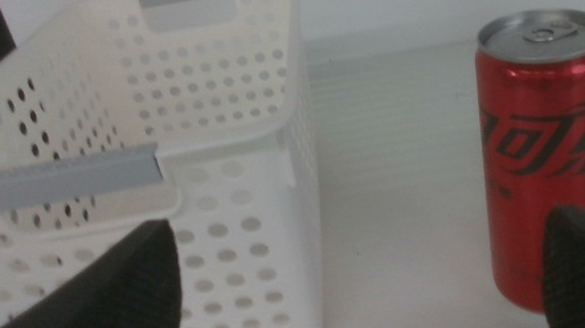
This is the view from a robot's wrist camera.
**Question:** If the image is split into two equal columns numbered 0 and 1 from the right, which holds the can near (543, 60), column 1 or column 0?
**Answer:** column 0

**Question:** From the wrist camera's view, on which side of the gripper, left or right, could another object sit without sharing the can near (543, 60)'s side?
**Answer:** left

